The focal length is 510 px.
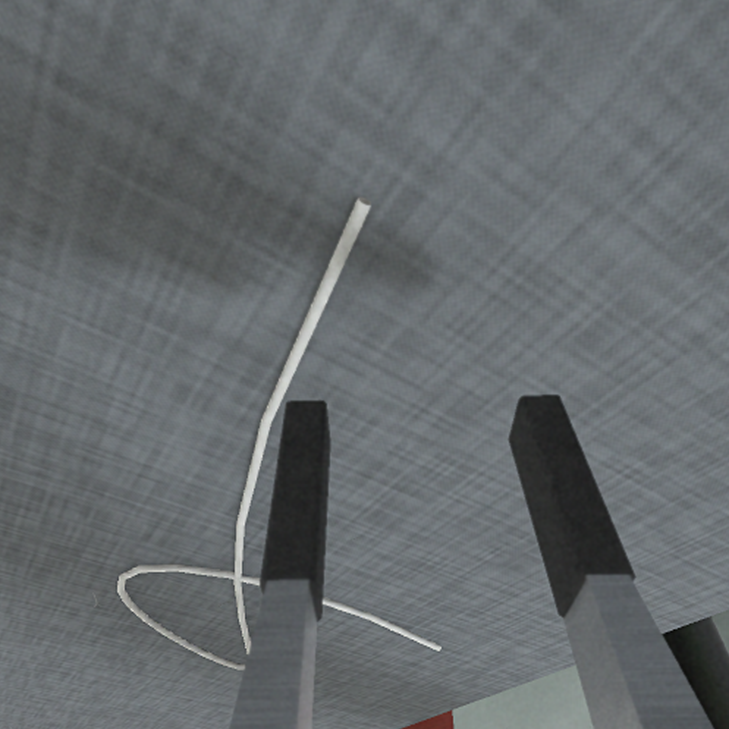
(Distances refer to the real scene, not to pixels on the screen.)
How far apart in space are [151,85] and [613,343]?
0.418ft

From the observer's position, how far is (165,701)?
1.201ft

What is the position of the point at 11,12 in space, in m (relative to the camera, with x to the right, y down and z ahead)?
(-0.065, -0.064, 0.095)

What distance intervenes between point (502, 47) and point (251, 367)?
99 mm

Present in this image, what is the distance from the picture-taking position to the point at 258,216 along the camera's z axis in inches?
4.69

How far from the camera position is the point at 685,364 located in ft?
0.48

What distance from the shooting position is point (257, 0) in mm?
93

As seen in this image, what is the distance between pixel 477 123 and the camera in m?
0.10

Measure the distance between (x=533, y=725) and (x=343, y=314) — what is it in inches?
29.39

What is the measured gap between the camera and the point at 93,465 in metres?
0.18

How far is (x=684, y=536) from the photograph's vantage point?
0.20m

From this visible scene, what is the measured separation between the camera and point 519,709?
68.2 cm

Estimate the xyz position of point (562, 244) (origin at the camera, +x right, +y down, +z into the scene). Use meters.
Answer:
(0.047, -0.028, 0.122)

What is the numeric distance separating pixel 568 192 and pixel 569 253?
0.050 ft

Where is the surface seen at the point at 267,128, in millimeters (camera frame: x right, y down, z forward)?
(-20, -49, 107)

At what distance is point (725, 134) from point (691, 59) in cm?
1.8

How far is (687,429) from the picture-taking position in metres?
0.16
